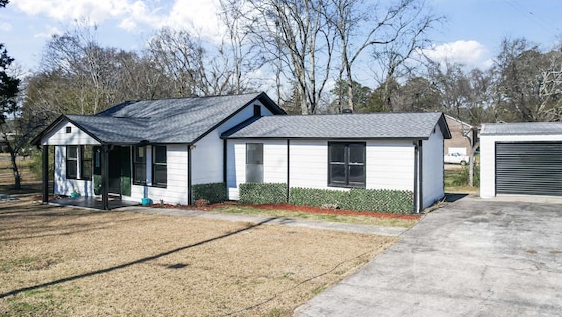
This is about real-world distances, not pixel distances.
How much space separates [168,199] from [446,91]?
42.4m

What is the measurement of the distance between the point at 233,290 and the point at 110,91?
2982 centimetres

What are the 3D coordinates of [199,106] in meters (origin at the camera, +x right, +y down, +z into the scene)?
(-3.88, -2.46, 21.13)

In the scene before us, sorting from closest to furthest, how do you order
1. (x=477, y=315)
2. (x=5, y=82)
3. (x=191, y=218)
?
1. (x=477, y=315)
2. (x=191, y=218)
3. (x=5, y=82)

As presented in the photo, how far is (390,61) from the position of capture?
121ft

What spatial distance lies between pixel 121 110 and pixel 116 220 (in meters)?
10.9

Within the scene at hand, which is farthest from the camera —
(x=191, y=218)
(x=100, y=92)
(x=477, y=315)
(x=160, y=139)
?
(x=100, y=92)

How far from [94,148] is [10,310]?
13.9 metres

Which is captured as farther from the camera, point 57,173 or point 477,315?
point 57,173

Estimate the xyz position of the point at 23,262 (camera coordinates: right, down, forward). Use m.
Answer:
(-5.23, 2.10, 8.88)

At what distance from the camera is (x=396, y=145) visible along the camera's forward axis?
49.4 ft

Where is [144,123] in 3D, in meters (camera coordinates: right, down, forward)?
(-6.18, -1.57, 20.01)

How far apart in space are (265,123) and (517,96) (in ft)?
102

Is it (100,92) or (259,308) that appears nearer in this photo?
(259,308)

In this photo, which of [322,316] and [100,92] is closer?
[322,316]

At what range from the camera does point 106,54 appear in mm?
42743

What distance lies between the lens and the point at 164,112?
21405mm

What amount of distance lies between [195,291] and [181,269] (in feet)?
4.62

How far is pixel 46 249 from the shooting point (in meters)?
9.99

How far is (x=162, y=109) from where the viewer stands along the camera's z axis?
72.0 ft

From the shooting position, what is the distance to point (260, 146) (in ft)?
58.6

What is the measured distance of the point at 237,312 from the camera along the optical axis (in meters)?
6.19

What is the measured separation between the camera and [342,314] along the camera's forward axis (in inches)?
241
